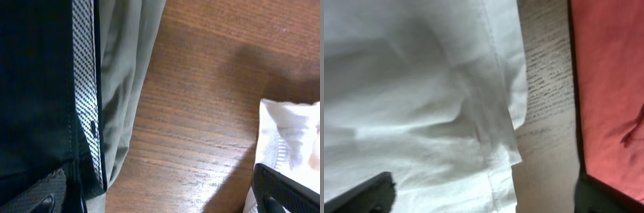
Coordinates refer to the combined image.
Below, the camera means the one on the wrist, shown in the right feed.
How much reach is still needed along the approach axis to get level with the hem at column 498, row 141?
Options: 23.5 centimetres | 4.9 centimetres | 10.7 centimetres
4.9 centimetres
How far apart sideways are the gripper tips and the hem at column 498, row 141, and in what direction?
1.0 centimetres right.
